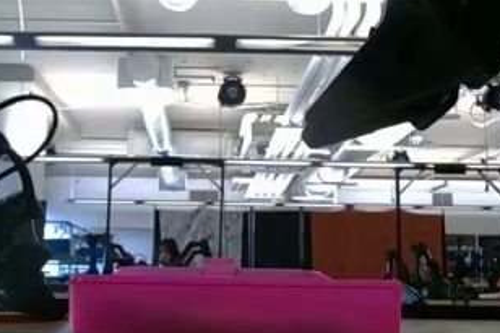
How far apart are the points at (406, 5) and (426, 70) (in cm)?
3.1
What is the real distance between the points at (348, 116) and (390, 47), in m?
0.036
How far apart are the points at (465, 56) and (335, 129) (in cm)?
7.4
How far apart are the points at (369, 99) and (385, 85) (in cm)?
1.0
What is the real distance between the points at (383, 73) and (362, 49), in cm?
1.5
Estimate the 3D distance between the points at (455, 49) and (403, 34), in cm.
2.7
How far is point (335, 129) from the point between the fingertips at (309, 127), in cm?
1.8
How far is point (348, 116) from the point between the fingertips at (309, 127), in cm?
2.6
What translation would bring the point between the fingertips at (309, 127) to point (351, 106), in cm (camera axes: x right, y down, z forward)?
1.6, -0.6, -2.2
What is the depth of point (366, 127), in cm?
29.0
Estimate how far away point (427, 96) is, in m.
0.288
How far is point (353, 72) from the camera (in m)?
0.256
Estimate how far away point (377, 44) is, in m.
0.251
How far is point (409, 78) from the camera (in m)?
0.246
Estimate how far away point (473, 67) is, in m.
0.235
